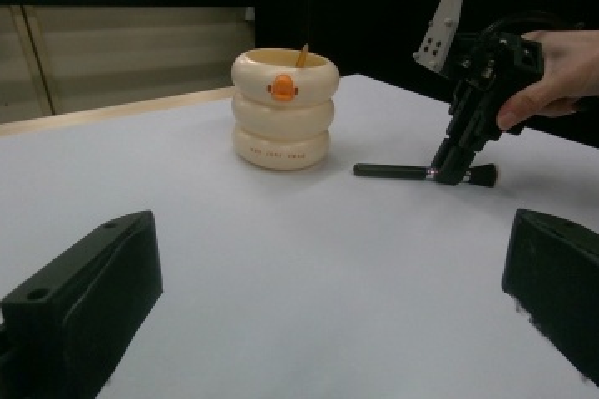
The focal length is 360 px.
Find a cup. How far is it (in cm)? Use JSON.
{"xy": [285, 83], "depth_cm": 30.3}
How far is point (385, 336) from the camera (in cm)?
20.6
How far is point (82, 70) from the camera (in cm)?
138.7
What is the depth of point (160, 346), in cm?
18.9
